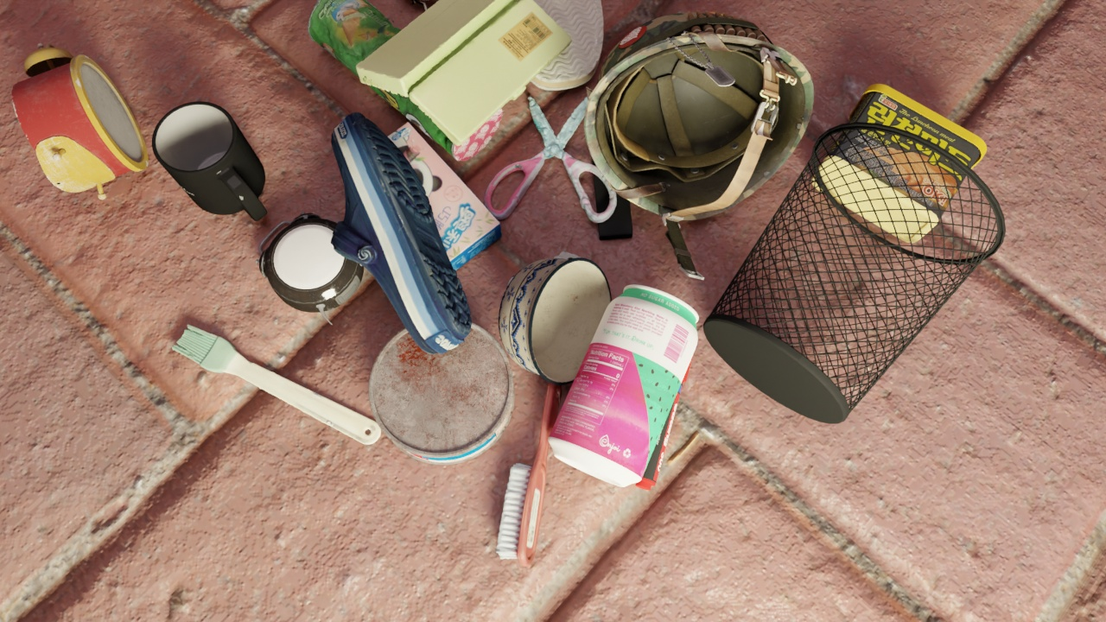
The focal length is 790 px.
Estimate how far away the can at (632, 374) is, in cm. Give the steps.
Endpoints: (660, 290), (598, 479)
Real size ≈ 17.8 cm
Apparent size = √((660 - 598)² + (479 - 290)²) = 199 px
Distance from the camera = focal length · real size / apparent size = 790 · 17.8 / 199 = 70.7 cm
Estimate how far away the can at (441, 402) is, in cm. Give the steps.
Endpoints: (368, 394), (513, 394)
Real size ≈ 13.4 cm
Apparent size = 513 - 368 = 145 px
Distance from the camera = focal length · real size / apparent size = 790 · 13.4 / 145 = 73.0 cm
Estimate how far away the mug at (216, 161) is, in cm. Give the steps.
Endpoints: (170, 110), (263, 217)
Real size ≈ 13.9 cm
Apparent size = √((263 - 170)² + (217 - 110)²) = 142 px
Distance from the camera = focal length · real size / apparent size = 790 · 13.9 / 142 = 77.3 cm
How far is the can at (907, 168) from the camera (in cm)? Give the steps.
Endpoints: (940, 114), (866, 224)
Real size ≈ 13.4 cm
Apparent size = √((940 - 866)² + (224 - 114)²) = 133 px
Distance from the camera = focal length · real size / apparent size = 790 · 13.4 / 133 = 79.6 cm
